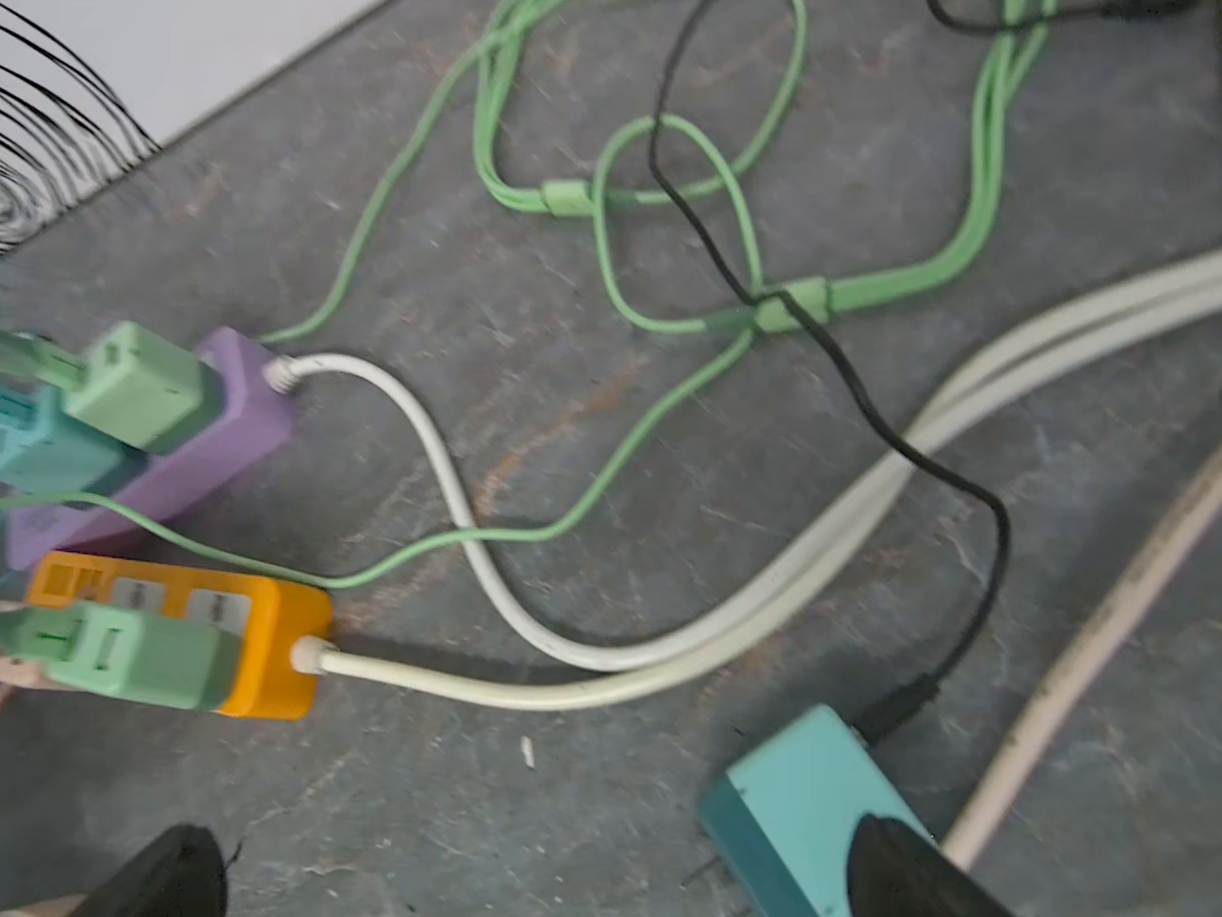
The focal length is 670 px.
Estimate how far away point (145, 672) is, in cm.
21.7
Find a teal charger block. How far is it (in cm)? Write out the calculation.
Position in the image: (784, 810)
Edge pixels: (743, 885), (887, 780)
Apparent span = √((887 - 743)² + (885 - 780)²) = 178 px
Real span ≈ 4.4 cm
Depth = focal length × real span / apparent span = 670 × 4.4 / 178 = 16.6 cm
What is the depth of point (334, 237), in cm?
34.7
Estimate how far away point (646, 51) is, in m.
0.29
